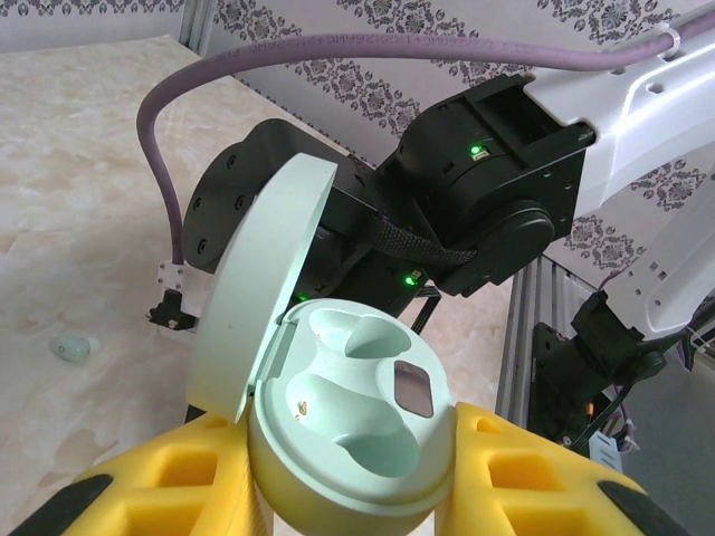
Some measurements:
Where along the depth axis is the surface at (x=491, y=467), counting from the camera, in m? Roughly 0.069 m from the viewpoint.
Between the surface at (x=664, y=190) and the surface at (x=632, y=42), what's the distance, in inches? Straight line: 22.7 in.
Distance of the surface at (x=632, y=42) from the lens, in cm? Depth: 19.5 cm.
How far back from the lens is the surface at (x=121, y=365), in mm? Approximately 324 mm.
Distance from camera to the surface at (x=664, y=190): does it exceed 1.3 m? no
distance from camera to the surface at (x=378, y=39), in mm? Somewhere near 131 mm.
